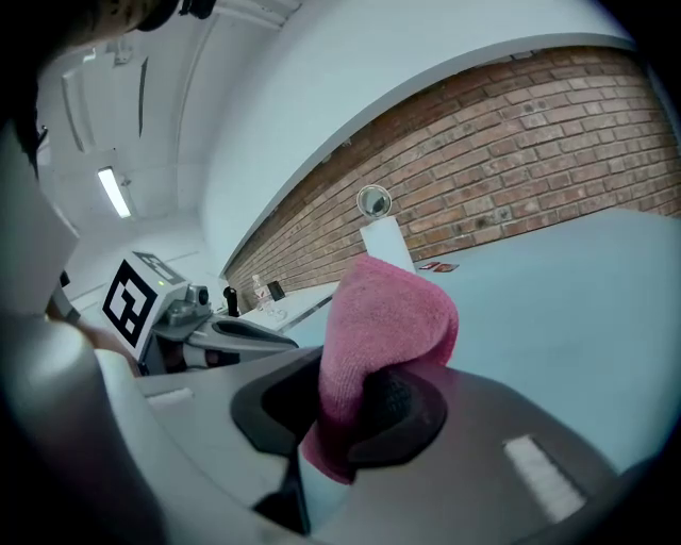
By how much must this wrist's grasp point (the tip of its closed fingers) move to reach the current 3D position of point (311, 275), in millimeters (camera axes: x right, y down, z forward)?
(-232, -2, 1080)

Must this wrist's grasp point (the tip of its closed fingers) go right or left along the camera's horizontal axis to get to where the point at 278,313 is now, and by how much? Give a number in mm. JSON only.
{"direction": "left", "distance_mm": 287}

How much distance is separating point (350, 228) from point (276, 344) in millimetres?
792

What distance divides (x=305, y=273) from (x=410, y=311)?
117.6 centimetres

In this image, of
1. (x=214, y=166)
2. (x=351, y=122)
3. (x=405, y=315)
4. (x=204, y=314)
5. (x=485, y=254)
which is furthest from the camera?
(x=214, y=166)

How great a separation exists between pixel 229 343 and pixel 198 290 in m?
0.07

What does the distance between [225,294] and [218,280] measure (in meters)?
1.13

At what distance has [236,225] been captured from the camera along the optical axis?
1497 mm

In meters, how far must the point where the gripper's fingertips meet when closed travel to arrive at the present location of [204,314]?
0.15

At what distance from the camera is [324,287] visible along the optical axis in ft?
3.36

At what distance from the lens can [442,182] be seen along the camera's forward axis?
1.760 feet

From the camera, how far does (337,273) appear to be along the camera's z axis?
3.325 feet

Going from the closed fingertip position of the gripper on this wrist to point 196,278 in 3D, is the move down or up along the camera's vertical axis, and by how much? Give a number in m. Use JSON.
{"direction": "down", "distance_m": 0.154}

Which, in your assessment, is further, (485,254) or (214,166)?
(214,166)

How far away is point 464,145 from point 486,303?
61.4 cm

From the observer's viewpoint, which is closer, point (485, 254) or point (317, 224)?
point (485, 254)

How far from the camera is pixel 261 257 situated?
5.335 ft

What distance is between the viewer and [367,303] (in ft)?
0.31

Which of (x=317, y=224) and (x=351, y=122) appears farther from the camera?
(x=317, y=224)

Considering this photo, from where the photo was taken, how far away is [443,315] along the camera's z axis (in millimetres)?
85

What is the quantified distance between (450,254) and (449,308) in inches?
24.21

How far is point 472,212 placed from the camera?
50.2 cm

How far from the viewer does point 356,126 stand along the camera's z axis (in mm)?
582

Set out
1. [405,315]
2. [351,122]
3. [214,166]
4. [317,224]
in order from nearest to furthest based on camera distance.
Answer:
[405,315] < [351,122] < [317,224] < [214,166]

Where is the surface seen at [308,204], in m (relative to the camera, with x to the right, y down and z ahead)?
(-0.229, -0.414, 0.996)

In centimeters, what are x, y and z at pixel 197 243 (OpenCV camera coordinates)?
(-317.4, -54.8, 277.8)

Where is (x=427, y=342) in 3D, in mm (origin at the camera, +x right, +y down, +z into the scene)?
(47, 42, 80)
